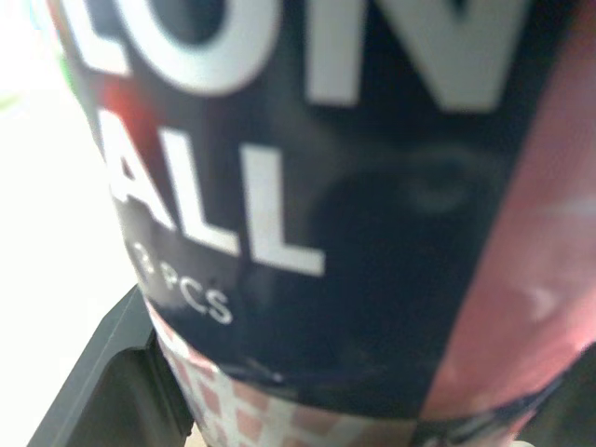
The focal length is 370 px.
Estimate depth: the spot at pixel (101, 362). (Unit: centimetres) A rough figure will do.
6
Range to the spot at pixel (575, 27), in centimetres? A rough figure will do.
4
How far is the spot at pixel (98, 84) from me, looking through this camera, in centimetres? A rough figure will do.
5
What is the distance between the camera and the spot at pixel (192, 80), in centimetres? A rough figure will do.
5
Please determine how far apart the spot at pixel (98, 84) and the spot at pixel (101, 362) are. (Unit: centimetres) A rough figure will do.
4
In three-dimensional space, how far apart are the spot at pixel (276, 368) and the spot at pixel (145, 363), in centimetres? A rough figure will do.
2
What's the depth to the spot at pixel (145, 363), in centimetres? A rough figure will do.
6
